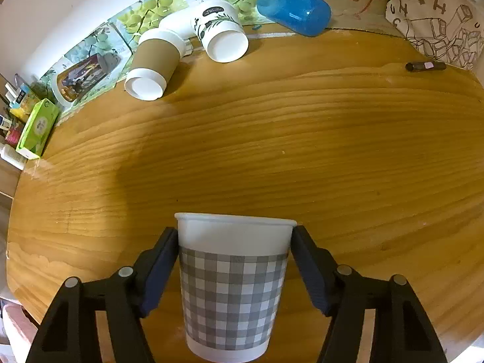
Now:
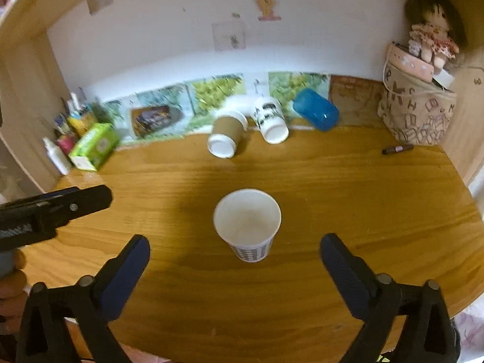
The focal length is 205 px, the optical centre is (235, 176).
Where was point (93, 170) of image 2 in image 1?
[38, 157]
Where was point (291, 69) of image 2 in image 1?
out of view
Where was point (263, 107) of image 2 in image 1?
[204, 14]
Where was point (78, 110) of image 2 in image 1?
[15, 99]
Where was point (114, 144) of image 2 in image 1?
[55, 119]
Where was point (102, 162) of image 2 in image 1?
[44, 144]
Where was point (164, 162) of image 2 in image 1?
[92, 125]
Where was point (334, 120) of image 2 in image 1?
[323, 19]
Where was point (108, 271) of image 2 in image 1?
on the gripper
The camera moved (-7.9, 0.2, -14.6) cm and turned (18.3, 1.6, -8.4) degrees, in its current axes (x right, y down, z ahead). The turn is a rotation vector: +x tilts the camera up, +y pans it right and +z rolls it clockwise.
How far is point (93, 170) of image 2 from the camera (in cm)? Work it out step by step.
Match in image 1: (38, 157)
Lens distortion: too large to triangulate
Depth by eye ≈ 43.8 cm
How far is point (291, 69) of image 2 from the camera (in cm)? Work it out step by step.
Match in image 1: out of view, so can't triangulate
Depth by eye ≈ 42.4 cm
